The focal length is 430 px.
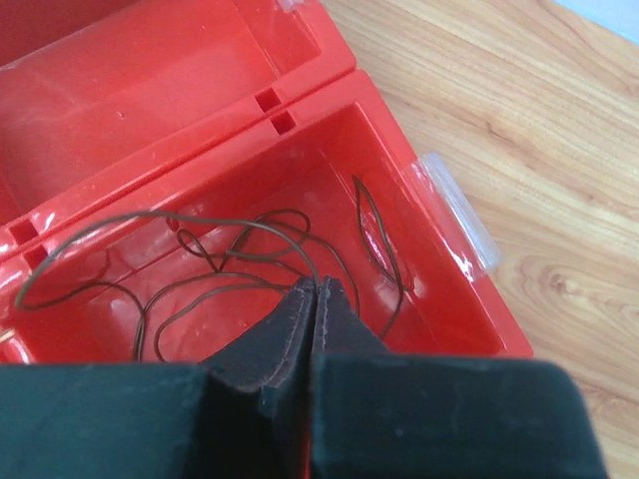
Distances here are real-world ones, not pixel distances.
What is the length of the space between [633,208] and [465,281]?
162 millimetres

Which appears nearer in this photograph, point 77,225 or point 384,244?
point 77,225

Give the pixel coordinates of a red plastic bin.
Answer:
(241, 191)

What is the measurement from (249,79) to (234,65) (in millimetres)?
11

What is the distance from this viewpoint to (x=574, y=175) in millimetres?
237

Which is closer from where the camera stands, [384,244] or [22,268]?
[22,268]

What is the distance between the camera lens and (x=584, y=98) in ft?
0.792

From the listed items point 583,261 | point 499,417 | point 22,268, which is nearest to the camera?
point 499,417

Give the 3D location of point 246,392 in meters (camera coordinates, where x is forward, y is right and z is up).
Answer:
(0.043, -0.007, -0.015)

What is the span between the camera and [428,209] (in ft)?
0.481

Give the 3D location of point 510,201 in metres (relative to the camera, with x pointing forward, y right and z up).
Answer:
(0.233, 0.106, 0.021)

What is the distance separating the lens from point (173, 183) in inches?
5.50

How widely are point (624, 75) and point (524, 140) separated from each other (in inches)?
3.02

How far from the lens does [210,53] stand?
222 mm

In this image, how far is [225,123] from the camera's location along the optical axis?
0.470ft

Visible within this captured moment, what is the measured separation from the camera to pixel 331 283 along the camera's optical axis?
0.443ft

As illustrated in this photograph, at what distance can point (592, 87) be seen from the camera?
24.2 cm

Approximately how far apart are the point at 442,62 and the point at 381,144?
4.71 inches
